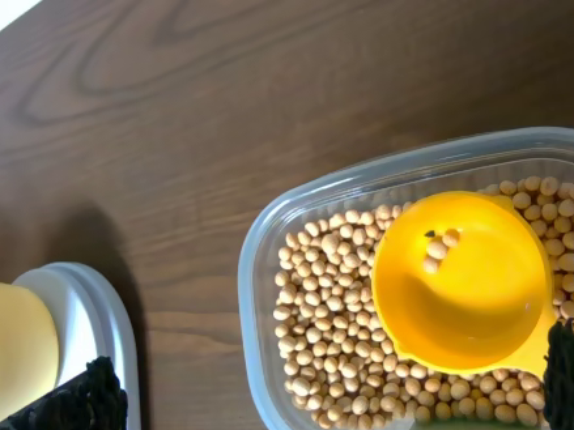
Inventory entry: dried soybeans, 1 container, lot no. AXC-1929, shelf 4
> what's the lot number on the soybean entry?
The lot number is AXC-1929.
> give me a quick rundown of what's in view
A clear plastic container of round, pale beans sits on a dark wood-grain surface, with a yellow scoop resting on the beans and a few beans inside it. At the left edge there's part of a pale yellow, rounded object on a whitish base. Dark gripper tips show at the bottom corners.
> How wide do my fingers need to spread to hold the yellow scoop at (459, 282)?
Roughly 6.4 cm
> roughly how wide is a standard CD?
About 12 cm across
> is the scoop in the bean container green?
No, the scoop is yellow.
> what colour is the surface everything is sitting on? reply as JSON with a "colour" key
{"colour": "brown"}
